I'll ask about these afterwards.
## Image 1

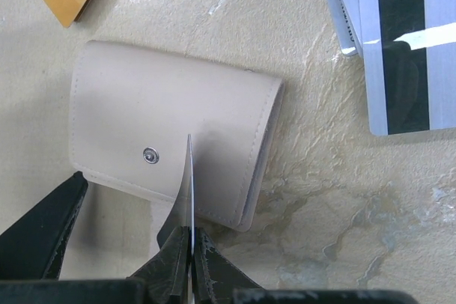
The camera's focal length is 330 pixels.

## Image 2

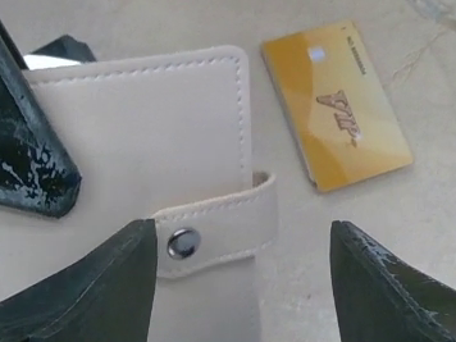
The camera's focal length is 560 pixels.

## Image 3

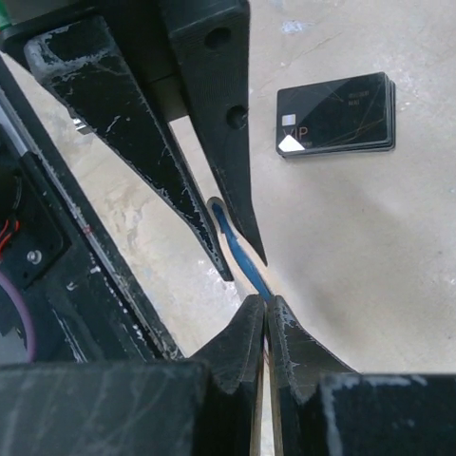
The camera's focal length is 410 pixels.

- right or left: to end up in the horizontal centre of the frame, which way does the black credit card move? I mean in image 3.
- Left
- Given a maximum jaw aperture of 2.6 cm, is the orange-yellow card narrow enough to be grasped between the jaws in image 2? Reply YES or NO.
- NO
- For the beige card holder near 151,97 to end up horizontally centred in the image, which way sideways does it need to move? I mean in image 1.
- Right
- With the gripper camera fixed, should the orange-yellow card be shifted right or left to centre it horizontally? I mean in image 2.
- Left
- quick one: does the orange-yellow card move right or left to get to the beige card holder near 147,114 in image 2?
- Left
